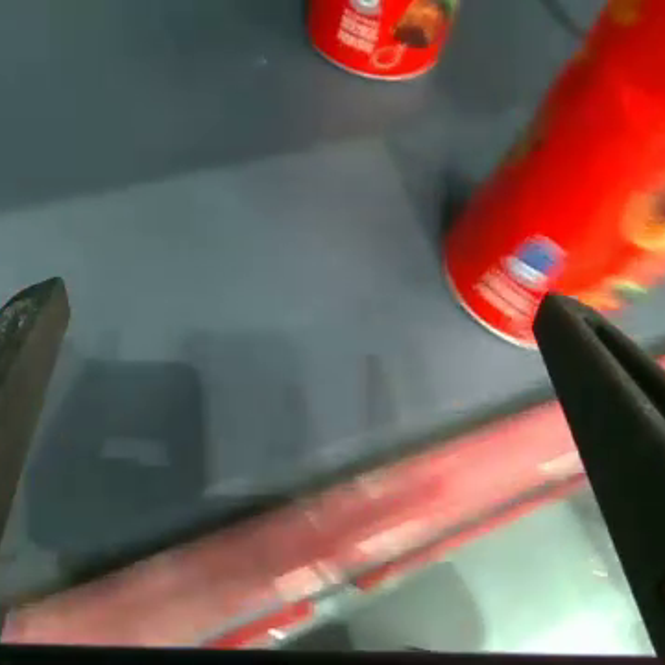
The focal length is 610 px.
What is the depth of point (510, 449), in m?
0.208
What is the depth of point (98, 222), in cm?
22.5
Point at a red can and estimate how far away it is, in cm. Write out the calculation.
Pixel: (377, 36)
Edges: (313, 39), (444, 39)
Size in pixels = 444 - 313 = 131 px
Real size ≈ 5.9 cm
Distance from the camera = focal length · real size / size in pixels = 610 · 5.9 / 131 = 27.5 cm
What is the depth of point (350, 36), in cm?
27.1
